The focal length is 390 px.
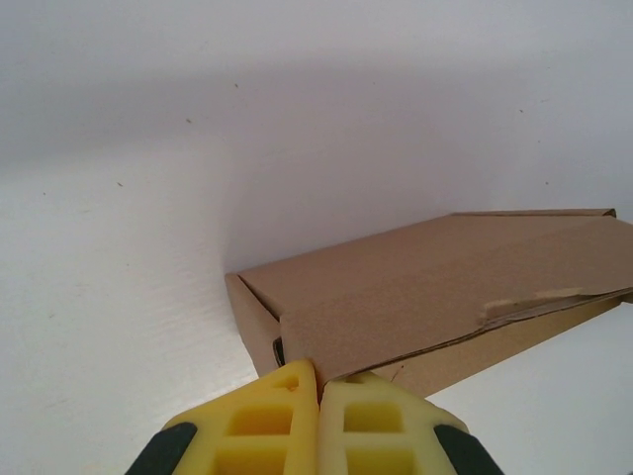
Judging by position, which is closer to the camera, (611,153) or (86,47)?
(86,47)

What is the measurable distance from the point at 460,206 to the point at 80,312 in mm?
232

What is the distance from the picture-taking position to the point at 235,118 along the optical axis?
8.20 inches

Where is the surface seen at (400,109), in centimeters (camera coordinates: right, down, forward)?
(5.4, -7.9, 23.8)

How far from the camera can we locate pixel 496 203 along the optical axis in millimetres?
266

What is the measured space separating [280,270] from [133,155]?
0.309 ft

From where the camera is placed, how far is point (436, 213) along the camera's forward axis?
25.3cm

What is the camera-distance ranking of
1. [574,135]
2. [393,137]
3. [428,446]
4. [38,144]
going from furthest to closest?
[574,135] > [393,137] > [38,144] > [428,446]

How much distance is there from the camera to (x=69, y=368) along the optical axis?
0.631 feet

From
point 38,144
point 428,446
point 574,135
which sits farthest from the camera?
point 574,135

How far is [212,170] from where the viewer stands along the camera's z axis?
0.678ft

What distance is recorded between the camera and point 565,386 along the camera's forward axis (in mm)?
303

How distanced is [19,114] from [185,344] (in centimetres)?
13.7

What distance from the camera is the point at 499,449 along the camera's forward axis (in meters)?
0.287

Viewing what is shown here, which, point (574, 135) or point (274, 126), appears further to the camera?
point (574, 135)

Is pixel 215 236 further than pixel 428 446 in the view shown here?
Yes

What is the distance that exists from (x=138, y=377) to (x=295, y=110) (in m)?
0.167

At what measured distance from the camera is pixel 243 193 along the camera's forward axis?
0.698 feet

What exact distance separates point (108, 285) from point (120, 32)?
12.5 cm

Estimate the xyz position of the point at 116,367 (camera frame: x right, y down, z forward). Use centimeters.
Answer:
(-10.2, 6.7, 19.9)

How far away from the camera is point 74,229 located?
0.619 ft

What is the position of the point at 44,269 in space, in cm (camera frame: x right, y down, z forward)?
(-13.0, 1.6, 18.6)

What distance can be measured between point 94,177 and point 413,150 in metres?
0.181
